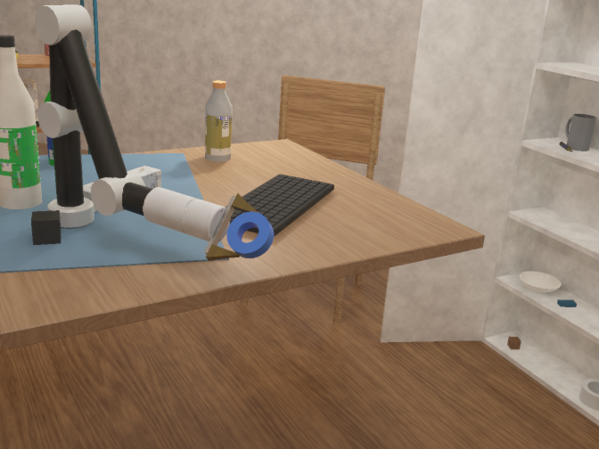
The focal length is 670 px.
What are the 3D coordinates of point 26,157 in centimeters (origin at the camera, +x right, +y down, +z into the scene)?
(-48.7, -12.0, 117.5)

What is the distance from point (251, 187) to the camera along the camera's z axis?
1.407 metres

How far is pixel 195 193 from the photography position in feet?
4.395

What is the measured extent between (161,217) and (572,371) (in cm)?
184.8

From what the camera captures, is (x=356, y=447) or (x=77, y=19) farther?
(x=356, y=447)

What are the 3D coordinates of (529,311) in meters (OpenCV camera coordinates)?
(0.855, 0.324, 2.501)

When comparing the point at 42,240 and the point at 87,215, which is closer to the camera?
the point at 42,240

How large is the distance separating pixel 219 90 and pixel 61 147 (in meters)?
0.513

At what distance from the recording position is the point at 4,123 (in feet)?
3.737

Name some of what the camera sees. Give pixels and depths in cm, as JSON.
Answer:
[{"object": "cube", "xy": [45, 227], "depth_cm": 105.5}, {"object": "bottle", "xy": [218, 125], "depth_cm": 153.5}]

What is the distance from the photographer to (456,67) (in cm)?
209.8

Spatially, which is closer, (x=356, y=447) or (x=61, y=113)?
(x=61, y=113)

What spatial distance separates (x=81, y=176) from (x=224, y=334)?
4.545ft

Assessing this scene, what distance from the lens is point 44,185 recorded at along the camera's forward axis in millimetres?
1326

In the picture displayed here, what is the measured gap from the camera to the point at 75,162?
1.108 meters

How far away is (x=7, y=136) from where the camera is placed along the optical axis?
1148mm

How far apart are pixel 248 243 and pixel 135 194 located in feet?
0.671

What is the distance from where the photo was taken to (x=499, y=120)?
2.186 metres
